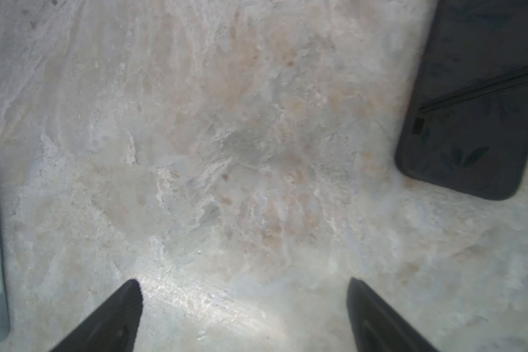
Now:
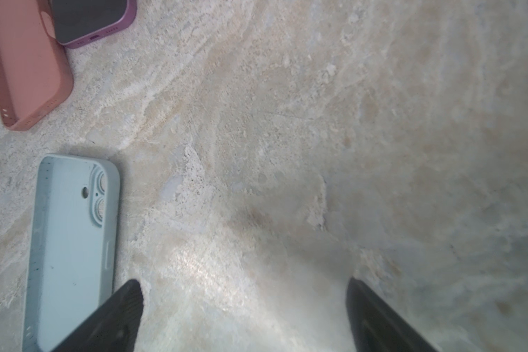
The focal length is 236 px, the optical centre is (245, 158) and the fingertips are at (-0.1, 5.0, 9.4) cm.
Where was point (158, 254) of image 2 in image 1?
[34, 218]
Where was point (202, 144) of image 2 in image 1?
[52, 131]
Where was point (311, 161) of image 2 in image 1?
[122, 124]
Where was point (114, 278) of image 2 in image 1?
[1, 249]
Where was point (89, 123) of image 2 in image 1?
out of view
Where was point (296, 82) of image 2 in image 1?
[105, 77]
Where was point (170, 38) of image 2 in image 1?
[14, 59]
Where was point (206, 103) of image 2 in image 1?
[49, 102]
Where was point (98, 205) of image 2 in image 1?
out of view
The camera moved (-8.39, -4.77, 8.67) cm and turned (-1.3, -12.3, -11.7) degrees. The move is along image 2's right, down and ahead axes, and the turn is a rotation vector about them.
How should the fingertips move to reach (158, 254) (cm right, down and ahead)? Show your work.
Match in image 1: (34, 218)
Lens distortion: small
With the camera's turn undone = (34, 218) rotated by (1.3, 12.3, 11.7) degrees = (106, 171)
Shift in y = 171 − 254 = -83 px
Pixels from centre = 171 − 158 = 13 px
Depth = (focal length × move down − pixels from centre × move ahead) / shift = (236 × (-4.77) − 13 × 8.67) / (-83) = (-1125.72 − 112.71) / (-83) = -1238.43 / (-83) = 14.9 cm
Right of the camera ≈ -5.4 cm
Down from the camera ≈ 5.7 cm
Offset = (right, down, depth) − fingertips = (-5.4, 5.7, 14.9) − (-0.1, 5.0, 9.4) = (-5.3, 0.7, 5.5) cm
Between the fingers? no
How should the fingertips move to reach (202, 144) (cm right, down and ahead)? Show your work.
Match in image 1: (52, 131)
Lens distortion: small
With the camera's turn undone = (52, 131) rotated by (1.3, 12.3, 11.7) degrees = (132, 100)
Shift in x = 132 − 202 = -70 px
Pixels from centre = 132 − 245 = -113 px
Depth = (focal length × move right − pixels from centre × move ahead) / shift = (236 × (-8.39) − (-113) × 8.67) / (-70) = (-1980.04 − (-979.71)) / (-70) = -1000.33 / (-70) = 14.3 cm
Right of the camera = (x − centre x) × depth / focal length = (202 − 245) × 14.3 / 236 = -2.6 cm
Down from the camera = (y − centre y) × depth / focal length = (144 − 158) × 14.3 / 236 = -0.8 cm
Offset = (right, down, depth) − fingertips = (-2.6, -0.8, 14.3) − (-0.1, 5.0, 9.4) = (-2.5, -5.8, 4.9) cm
Between the fingers? no
